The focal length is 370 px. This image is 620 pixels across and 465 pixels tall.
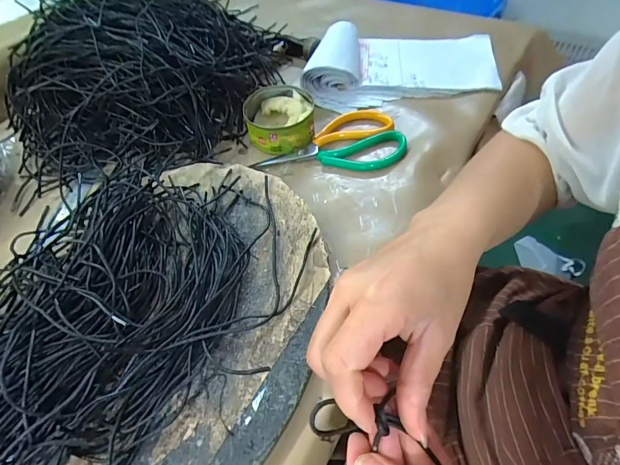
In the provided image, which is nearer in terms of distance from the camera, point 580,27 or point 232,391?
point 232,391

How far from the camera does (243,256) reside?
0.332 m

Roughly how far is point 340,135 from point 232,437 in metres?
0.331

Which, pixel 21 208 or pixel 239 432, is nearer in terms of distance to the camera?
pixel 239 432

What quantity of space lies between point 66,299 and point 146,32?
0.279 meters

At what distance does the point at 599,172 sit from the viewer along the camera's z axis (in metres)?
0.266

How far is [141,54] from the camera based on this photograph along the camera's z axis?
0.391 metres

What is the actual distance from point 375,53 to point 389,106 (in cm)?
9.2

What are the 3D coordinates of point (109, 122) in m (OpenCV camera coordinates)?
(-0.223, -0.122, 0.417)

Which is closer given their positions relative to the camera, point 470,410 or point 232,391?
point 232,391

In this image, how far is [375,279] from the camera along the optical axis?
0.195 metres

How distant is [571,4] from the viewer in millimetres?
1096

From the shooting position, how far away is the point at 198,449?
25.4 centimetres

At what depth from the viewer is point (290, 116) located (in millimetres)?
431

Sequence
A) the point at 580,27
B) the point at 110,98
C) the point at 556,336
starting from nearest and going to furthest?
1. the point at 556,336
2. the point at 110,98
3. the point at 580,27

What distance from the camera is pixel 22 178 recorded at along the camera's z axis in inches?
17.02

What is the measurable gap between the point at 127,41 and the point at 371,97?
0.285 meters

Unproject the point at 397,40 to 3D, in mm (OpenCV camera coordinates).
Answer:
(121, -266, 520)

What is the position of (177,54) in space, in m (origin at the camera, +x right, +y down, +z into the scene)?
(-0.139, -0.187, 0.394)

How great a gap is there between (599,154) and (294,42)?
411 millimetres

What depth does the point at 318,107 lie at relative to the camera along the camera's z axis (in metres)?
0.479

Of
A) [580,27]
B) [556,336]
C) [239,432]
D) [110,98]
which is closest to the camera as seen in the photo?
[239,432]
